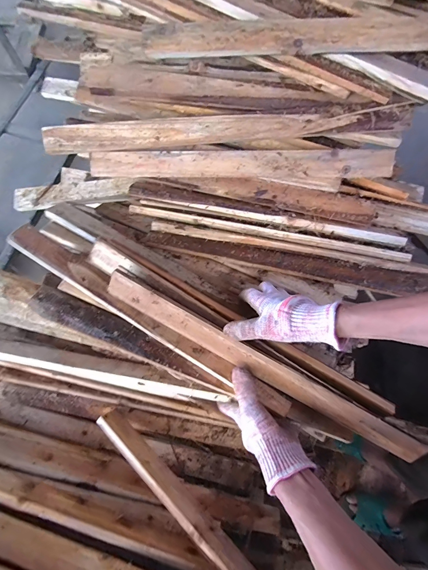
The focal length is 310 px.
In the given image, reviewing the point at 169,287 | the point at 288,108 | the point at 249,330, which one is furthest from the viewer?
the point at 288,108

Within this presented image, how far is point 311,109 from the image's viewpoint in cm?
49.7

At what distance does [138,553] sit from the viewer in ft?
1.377

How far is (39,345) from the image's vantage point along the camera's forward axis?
1.725ft

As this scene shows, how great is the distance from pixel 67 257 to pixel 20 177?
1935mm

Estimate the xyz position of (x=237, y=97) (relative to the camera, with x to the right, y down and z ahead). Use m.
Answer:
(0.039, -0.307, 0.499)

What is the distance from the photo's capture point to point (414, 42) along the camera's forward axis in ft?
1.432

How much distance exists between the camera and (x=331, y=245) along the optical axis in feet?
1.738

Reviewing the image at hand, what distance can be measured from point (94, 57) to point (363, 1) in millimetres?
461

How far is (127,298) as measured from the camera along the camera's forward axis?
1.490 ft

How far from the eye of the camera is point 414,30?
435 mm

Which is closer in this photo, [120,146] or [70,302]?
[70,302]

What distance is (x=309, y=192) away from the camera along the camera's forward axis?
52.4cm

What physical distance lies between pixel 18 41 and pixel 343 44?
6.629 feet

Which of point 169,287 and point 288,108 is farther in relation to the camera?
point 288,108

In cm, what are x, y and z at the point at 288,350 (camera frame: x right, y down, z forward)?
(11.0, 9.7, 45.1)

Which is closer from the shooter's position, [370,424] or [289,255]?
[370,424]

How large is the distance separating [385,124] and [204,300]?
0.416 m

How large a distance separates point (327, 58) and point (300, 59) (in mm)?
41

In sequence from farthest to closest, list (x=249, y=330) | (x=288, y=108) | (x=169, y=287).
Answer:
(x=288, y=108)
(x=169, y=287)
(x=249, y=330)

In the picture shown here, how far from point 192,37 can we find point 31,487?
717mm

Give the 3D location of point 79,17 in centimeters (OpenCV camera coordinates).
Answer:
(-21.2, -42.3, 48.2)

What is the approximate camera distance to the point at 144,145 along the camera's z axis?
513mm
